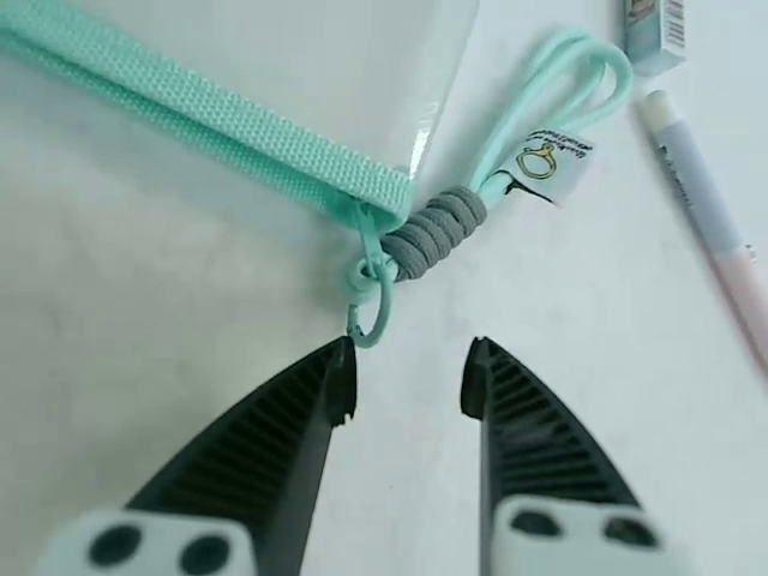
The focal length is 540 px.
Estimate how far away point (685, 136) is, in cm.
23.0
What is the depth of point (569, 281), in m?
0.202
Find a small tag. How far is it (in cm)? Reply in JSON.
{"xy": [551, 162], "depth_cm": 18.7}
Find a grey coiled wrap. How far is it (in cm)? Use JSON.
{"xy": [438, 229], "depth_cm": 16.6}
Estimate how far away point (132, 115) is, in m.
0.145
